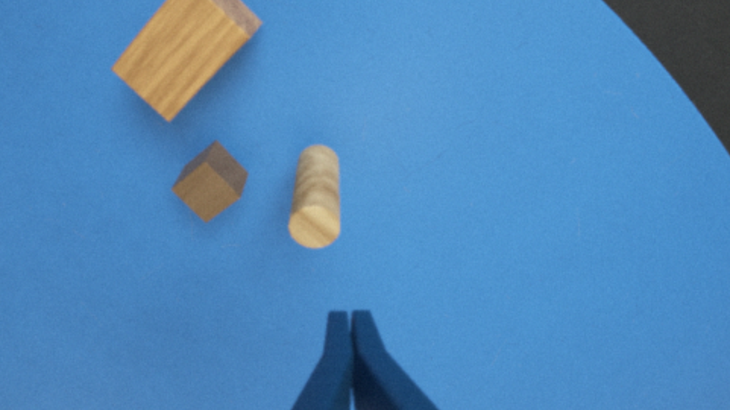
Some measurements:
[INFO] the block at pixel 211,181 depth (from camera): 219 millimeters
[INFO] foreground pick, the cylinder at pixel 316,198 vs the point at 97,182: The cylinder at pixel 316,198
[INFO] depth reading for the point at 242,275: 289 millimeters
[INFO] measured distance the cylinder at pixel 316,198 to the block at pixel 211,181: 61 millimeters
